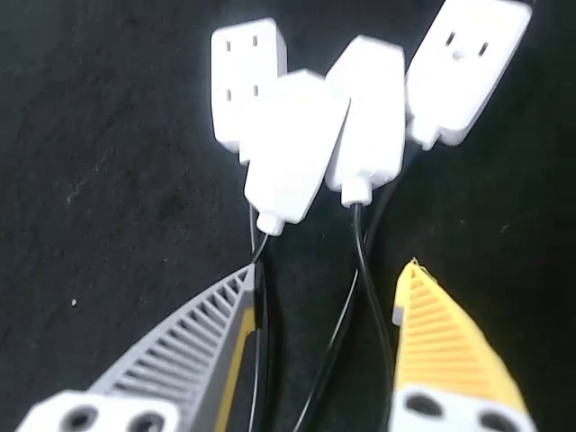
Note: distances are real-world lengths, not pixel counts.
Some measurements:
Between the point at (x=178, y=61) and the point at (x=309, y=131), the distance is 10.2 centimetres.
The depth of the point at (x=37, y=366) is 18.2 centimetres.
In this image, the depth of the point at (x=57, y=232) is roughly 20.0 centimetres.
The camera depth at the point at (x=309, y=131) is 14.5 centimetres.
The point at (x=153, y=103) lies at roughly 20.7 centimetres from the camera.
